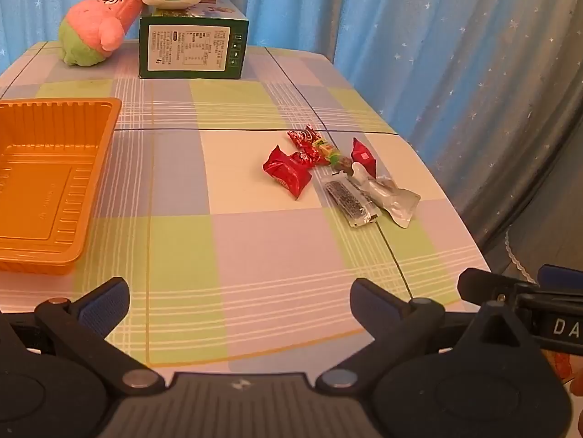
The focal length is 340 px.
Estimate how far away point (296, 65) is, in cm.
77.8
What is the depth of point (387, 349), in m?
0.07
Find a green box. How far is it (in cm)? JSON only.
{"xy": [202, 39], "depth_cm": 59.0}
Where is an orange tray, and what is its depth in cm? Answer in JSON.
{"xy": [9, 202], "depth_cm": 35.7}
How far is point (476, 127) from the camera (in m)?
0.99
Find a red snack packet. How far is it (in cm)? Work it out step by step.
Pixel: (283, 167)
Edges: (270, 154), (305, 185)
Apparent span = sqrt((305 - 270)^2 + (185 - 154)^2) = 47 px
Real span ≈ 6.2 cm
Depth = focal length * real span / apparent span = 340 * 6.2 / 47 = 44.9 cm
